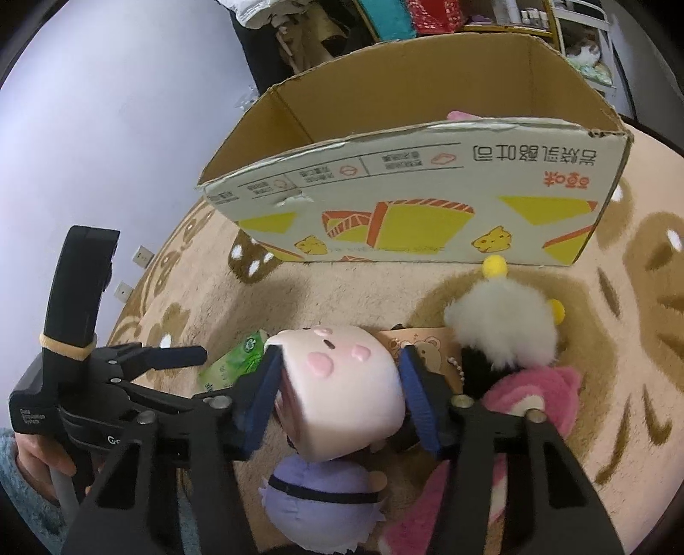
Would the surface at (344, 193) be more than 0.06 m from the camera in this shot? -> Yep
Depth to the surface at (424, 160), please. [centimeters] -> About 9.5 cm
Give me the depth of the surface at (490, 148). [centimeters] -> About 7.8 cm
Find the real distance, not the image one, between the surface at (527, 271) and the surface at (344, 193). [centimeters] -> About 12.7 cm
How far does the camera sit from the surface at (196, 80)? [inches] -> About 30.7 in
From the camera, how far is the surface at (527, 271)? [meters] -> About 0.142 m
